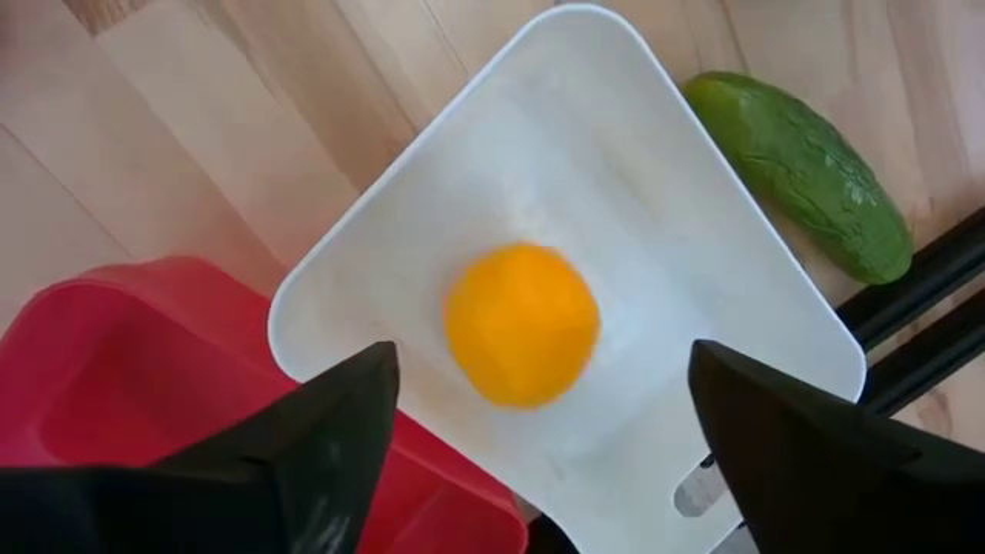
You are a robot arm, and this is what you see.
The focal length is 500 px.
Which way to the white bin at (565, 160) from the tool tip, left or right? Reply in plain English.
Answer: To grasp the white bin at (565, 160), the jaws have to slide right.
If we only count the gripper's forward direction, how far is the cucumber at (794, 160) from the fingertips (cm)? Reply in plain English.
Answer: Depth-wise, along the approach, the cucumber at (794, 160) lies in front of the fingers by 12.6 cm.
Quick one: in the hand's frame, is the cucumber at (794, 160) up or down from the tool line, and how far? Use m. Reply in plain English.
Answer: The up/down move of the end effector in its own frame that lines it up with the cucumber at (794, 160) is 0.028 m up.
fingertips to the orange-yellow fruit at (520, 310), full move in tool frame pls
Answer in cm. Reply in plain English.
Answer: In the end effector's own frame, reaching the orange-yellow fruit at (520, 310) takes a move of 0.3 cm to the left, 2.7 cm down and 9.1 cm forward.
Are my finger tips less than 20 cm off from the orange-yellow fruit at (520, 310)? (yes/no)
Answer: yes
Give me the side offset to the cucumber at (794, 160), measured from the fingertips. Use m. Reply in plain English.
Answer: The lateral shift required before the jaws line up with the cucumber at (794, 160) is 0.117 m to the right.
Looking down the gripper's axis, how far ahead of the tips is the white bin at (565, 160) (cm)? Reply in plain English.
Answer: The axial distance from the jaws to the white bin at (565, 160) is 13.4 cm.
